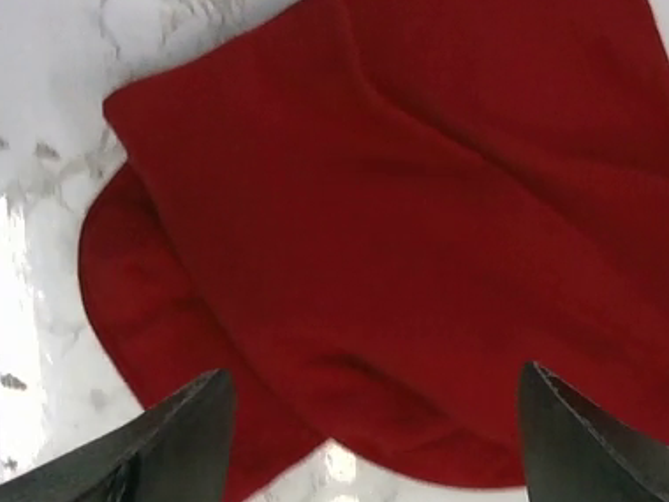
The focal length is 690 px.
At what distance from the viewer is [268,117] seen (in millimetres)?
280

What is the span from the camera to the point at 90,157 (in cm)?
27.1

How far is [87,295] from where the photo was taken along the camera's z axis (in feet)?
0.899

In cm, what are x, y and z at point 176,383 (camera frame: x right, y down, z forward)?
(-6.5, 5.5, 28.6)

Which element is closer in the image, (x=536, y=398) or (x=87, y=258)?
(x=536, y=398)

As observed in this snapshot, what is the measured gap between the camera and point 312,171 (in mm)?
284

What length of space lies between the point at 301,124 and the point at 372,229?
0.167 ft

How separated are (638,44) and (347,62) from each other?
0.464ft

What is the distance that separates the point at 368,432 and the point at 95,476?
20.6 cm

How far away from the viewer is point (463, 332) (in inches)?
11.13

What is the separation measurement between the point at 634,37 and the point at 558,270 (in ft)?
0.387

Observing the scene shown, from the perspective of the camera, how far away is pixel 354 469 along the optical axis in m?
0.314

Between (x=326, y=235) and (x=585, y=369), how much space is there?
128 millimetres

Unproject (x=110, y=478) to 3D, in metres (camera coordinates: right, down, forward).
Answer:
(-0.029, 0.029, 0.089)

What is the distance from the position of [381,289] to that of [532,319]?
67mm

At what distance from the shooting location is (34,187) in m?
0.267

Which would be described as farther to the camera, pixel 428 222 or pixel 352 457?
pixel 352 457

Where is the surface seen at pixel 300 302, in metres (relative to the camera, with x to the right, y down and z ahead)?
(-0.013, 0.020, 0.274)

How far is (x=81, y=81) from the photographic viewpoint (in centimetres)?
26.7

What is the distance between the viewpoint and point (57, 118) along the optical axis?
0.266 meters

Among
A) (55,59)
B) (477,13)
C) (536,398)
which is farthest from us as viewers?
(477,13)

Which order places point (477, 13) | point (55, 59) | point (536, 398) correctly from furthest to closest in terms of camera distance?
1. point (477, 13)
2. point (55, 59)
3. point (536, 398)

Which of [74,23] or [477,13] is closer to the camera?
[74,23]
